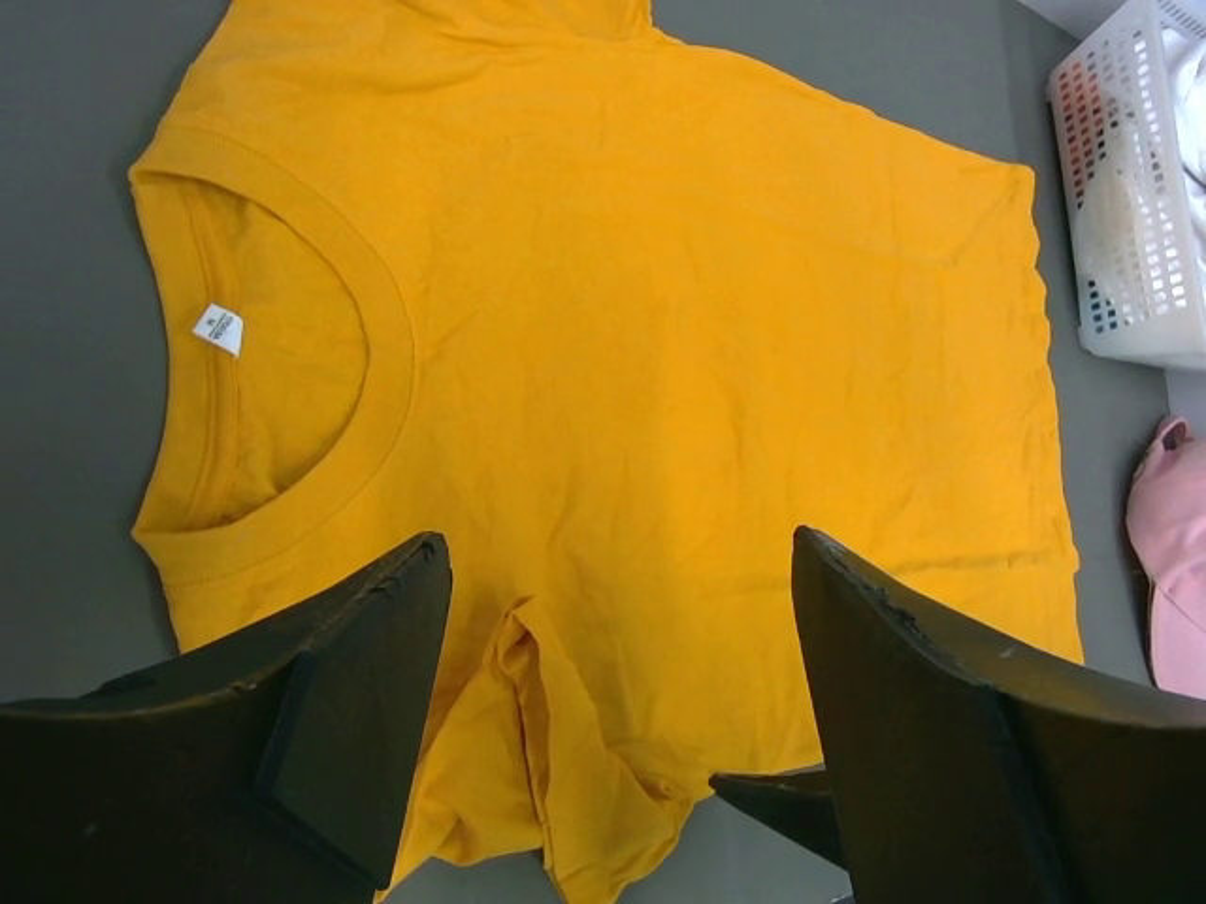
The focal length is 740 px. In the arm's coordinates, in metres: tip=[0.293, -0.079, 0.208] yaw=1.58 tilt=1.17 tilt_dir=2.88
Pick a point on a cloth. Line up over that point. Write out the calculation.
Cloth: pixel (605, 306)
Where the gripper would land: (379, 582)
Error right in the picture ≈ 0.105 m
Error up in the picture ≈ 0.146 m
Picture right, in the arm's axes = (cos(yaw), sin(yaw)) = (cos(1.58), sin(1.58)) = (-0.009, 1.000)
Picture up, in the arm's axes = (-sin(yaw), cos(yaw)) = (-1.000, -0.009)
Move = error right × picture right + error up × picture up = 0.105 × (-0.009, 1.000) + 0.146 × (-1.000, -0.009) = (-0.147, 0.104) m
Goal = tip + move = (0.293, -0.079) + (-0.147, 0.104) = (0.146, 0.025) m
Distance to move = √((-0.147)² + 0.104²) = 0.180 m
Already lined up (within 0.02 m)? 0.180 ≥ 0.02, so no
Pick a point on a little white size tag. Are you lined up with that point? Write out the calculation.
Little white size tag: pixel (219, 324)
Where the gripper would land: (379, 582)
Error right in the picture ≈ -0.071 m
Error up in the picture ≈ 0.093 m
Picture right, in the arm's axes = (cos(yaw), sin(yaw)) = (cos(1.58), sin(1.58)) = (-0.009, 1.000)
Picture up, in the arm's axes = (-sin(yaw), cos(yaw)) = (-1.000, -0.009)
Move = error right × picture right + error up × picture up = -0.071 × (-0.009, 1.000) + 0.093 × (-1.000, -0.009) = (-0.092, -0.072) m
Goal = tip + move = (0.293, -0.079) + (-0.092, -0.072) = (0.201, -0.151) m
Distance to move = √((-0.092)² + (-0.072)²) = 0.117 m
Lined up (within 0.02 m)? 0.117 ≥ 0.02, so no
